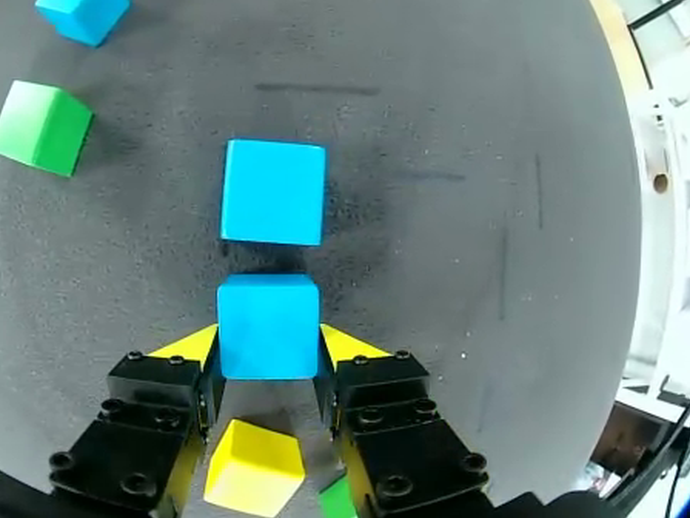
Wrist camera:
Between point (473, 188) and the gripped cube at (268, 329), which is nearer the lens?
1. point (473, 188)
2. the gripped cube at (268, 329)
2
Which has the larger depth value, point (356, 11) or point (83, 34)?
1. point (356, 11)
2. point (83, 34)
1
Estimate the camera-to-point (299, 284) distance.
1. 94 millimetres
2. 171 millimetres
1
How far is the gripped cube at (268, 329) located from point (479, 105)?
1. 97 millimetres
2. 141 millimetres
2
